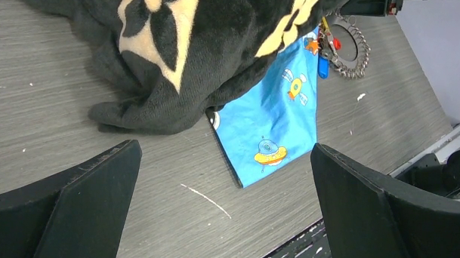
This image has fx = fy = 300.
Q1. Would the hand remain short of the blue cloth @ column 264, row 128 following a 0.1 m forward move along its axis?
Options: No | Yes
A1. Yes

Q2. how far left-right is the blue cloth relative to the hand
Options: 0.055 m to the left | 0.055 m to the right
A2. 0.055 m to the right

